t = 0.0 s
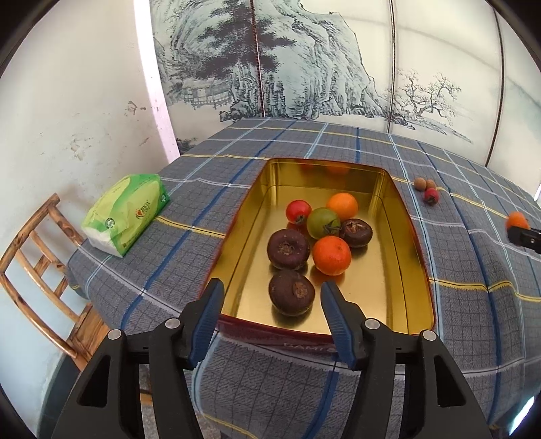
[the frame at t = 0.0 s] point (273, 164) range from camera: 29.2 cm.
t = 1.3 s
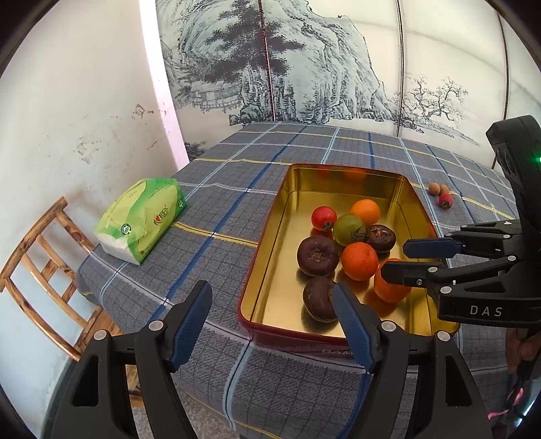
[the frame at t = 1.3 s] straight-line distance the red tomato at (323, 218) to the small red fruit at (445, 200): 23.1 cm.
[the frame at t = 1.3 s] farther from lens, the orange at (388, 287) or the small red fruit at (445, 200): The small red fruit.
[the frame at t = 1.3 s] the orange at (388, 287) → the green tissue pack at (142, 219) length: 29.0 cm.
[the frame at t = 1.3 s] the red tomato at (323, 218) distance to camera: 23.5 cm.
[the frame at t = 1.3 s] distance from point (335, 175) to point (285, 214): 9.5 cm.
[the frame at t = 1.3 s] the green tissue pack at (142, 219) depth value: 23.6 cm.
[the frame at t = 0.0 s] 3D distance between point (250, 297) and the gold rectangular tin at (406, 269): 15.8 cm.
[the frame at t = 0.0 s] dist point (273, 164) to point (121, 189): 23.1 cm.
